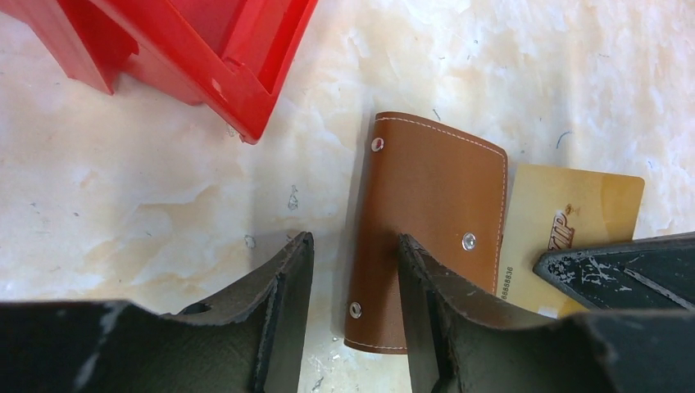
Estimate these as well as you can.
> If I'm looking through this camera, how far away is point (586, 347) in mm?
Depth: 32 millimetres.
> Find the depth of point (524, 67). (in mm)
About 222 millimetres.
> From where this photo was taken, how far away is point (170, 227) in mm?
Its depth is about 132 millimetres.
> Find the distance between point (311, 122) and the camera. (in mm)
Point (311, 122) sits about 159 millimetres away.
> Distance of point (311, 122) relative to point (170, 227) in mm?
Just about 72 millimetres.
